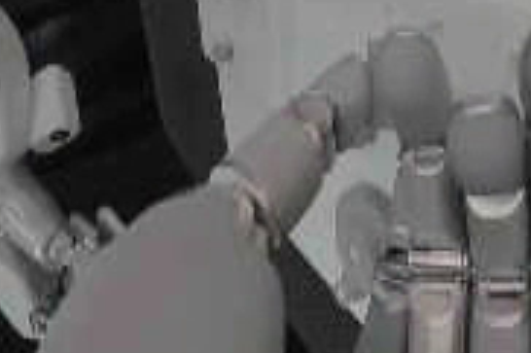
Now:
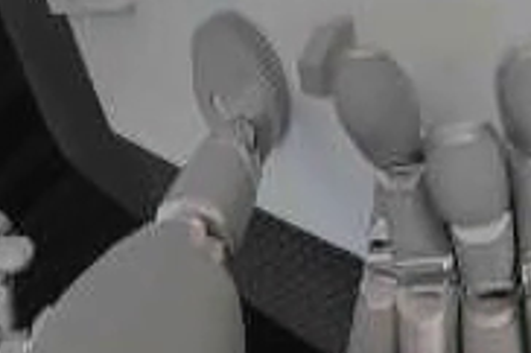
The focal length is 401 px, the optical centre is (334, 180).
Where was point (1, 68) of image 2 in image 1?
[117, 14]
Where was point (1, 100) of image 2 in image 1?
[111, 42]
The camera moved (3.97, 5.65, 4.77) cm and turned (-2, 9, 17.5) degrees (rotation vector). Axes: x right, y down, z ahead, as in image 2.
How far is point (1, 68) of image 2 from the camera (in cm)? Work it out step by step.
Match in image 1: (117, 14)
Lens distortion: too large to triangulate
Depth ≈ 84.5 cm
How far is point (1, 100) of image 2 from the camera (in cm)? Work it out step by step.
Match in image 1: (111, 42)
Lens distortion: too large to triangulate
Depth ≈ 88.0 cm
